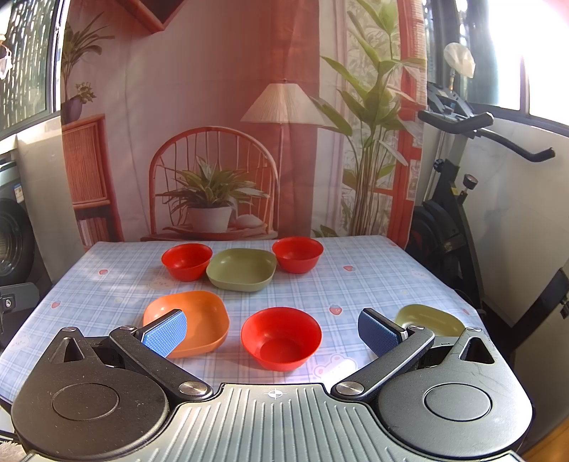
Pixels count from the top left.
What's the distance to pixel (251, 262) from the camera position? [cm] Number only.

62.9

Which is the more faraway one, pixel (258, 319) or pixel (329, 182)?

pixel (329, 182)

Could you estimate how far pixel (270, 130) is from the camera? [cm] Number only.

73.1

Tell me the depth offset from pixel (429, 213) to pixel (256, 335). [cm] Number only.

-50.7

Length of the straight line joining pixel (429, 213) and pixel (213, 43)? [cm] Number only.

97.2

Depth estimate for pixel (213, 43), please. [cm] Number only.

58.5

